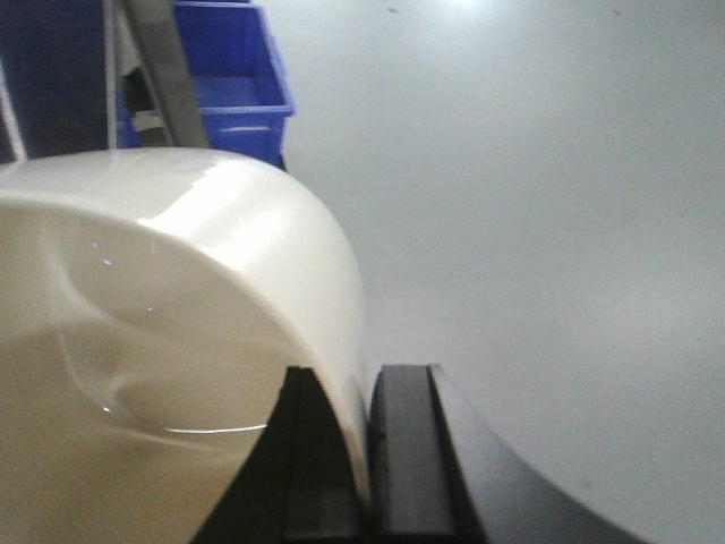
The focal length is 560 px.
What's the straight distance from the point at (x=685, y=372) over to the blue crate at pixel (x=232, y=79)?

Just about 129.8 centimeters.

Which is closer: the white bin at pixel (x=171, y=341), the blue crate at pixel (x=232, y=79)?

The white bin is nearer the lens.

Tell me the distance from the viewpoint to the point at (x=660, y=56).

I'd estimate 178.5 centimeters.

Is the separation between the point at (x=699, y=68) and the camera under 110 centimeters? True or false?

false

